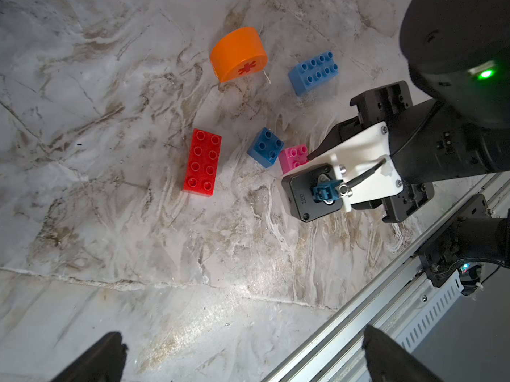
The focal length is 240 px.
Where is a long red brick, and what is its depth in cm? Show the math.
Location: (201, 162)
Opposite edges: (197, 194), (208, 132)
Span in pixels = sqrt((208 - 197)^2 + (194 - 132)^2) = 63 px
Real span ≈ 6.5 cm
Distance = focal length * real span / span in pixels = 240 * 6.5 / 63 = 24.8 cm
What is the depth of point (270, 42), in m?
0.325
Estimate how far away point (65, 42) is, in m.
0.240
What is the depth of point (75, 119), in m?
0.238
